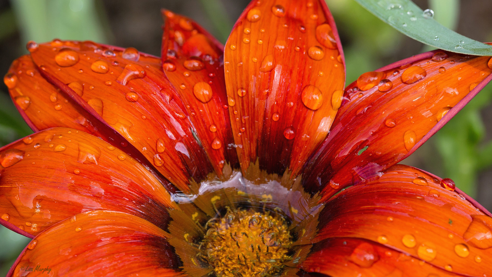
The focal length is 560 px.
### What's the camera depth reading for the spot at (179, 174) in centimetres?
The spot at (179, 174) sits 9.9 centimeters from the camera.

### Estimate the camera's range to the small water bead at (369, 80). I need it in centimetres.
The camera is separated from the small water bead at (369, 80) by 9.2 centimeters.

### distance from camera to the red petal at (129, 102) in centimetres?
The red petal at (129, 102) appears at a camera distance of 9.3 centimeters.

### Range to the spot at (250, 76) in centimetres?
The depth of the spot at (250, 76) is 9.3 centimeters.

